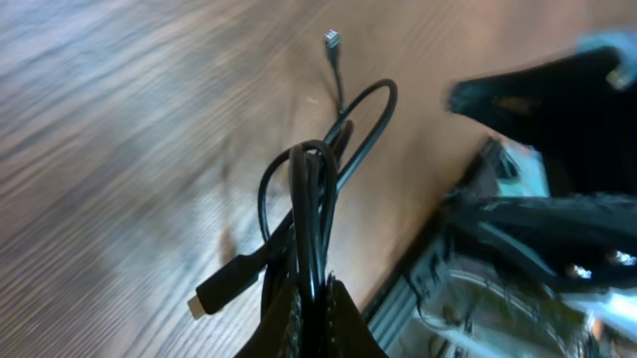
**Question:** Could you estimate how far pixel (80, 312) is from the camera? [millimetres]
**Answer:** Roughly 209 mm from the viewpoint.

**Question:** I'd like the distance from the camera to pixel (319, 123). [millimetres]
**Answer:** It's about 297 mm away.

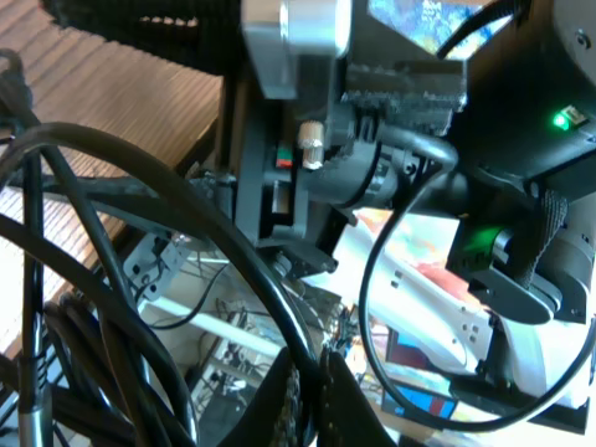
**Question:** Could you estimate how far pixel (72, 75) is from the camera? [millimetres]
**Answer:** Roughly 281 mm from the viewpoint.

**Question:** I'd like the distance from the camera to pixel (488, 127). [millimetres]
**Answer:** It's about 150 mm away.

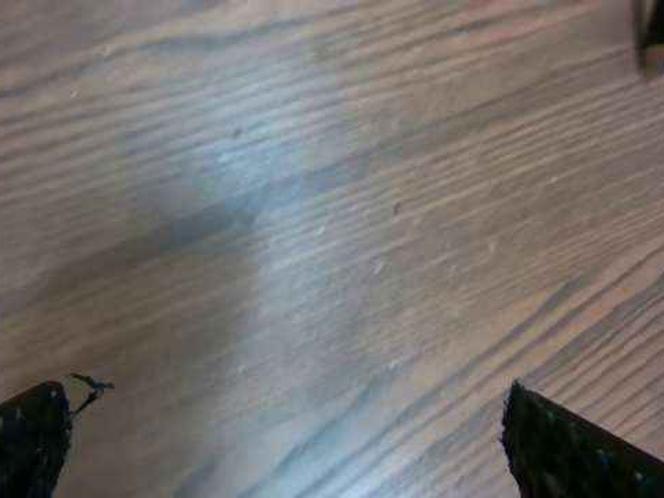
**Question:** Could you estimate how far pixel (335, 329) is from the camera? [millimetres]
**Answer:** Roughly 188 mm from the viewpoint.

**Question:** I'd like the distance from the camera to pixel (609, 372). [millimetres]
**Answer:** It's about 225 mm away.

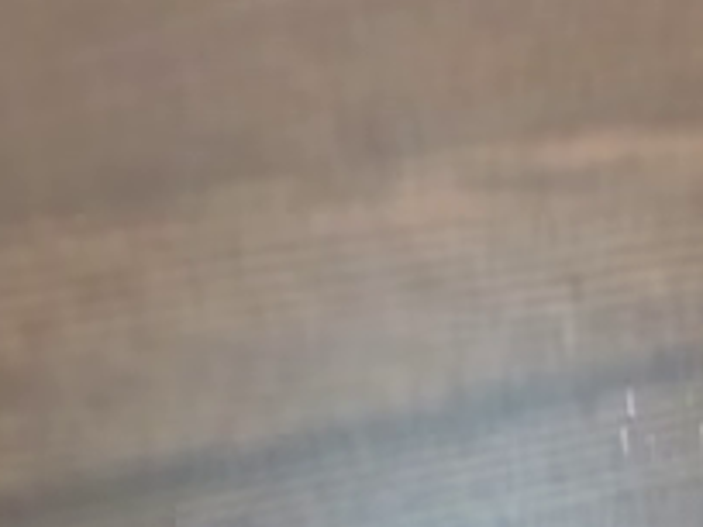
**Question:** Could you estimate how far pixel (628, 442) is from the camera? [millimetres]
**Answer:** Roughly 272 mm from the viewpoint.

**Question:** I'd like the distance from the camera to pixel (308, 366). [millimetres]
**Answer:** It's about 281 mm away.

